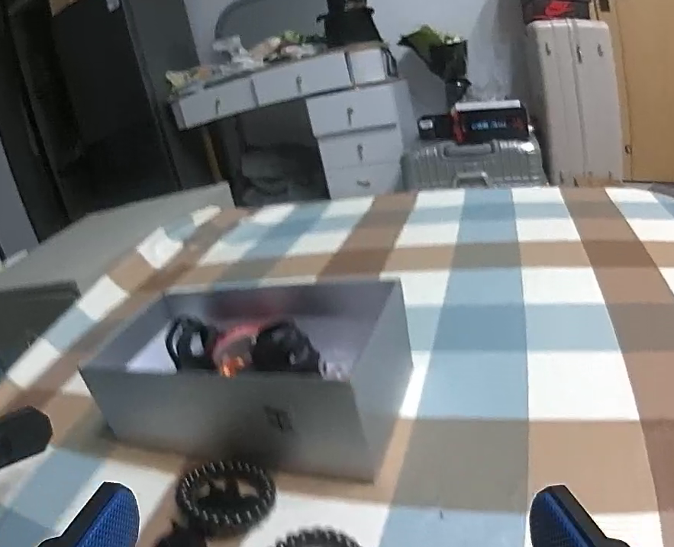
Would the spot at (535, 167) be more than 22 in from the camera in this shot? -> yep
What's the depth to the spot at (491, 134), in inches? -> around 55.9 in
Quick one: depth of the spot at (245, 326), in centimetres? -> around 32.1 cm
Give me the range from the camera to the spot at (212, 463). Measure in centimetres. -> around 23.4 cm
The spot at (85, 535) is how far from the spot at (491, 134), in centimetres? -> around 153.9 cm
